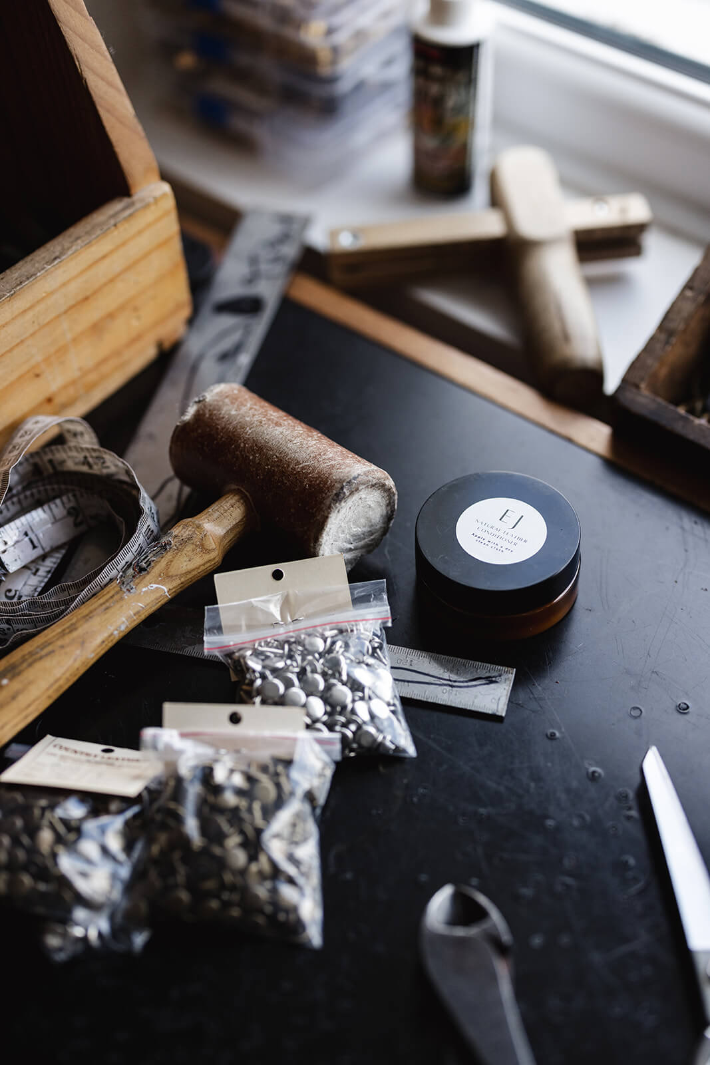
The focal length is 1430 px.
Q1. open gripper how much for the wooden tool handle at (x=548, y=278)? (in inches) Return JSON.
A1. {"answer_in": 1.3}

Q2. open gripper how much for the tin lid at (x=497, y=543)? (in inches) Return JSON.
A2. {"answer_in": 2.7}

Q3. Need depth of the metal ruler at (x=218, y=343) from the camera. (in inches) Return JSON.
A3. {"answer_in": 28.9}

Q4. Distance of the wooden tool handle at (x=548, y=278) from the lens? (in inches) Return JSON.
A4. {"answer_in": 28.6}

